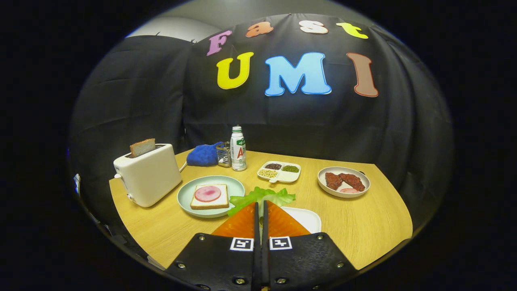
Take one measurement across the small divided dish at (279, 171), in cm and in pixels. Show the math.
True size ≈ 16.5 cm
Edges: (258, 170), (299, 174)
Size in pixels = sqrt((299 - 258)^2 + (174 - 170)^2) = 41 px
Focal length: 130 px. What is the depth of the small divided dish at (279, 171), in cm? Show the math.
Depth = focal length * true size / size in pixels = 130 * 16.5 / 41 = 52.3 cm
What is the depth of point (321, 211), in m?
0.29
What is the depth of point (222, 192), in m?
0.36
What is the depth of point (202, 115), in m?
0.94
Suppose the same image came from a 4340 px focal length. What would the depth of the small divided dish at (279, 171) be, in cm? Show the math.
Depth = focal length * true size / size in pixels = 4340 * 16.5 / 41 = 1746.6 cm
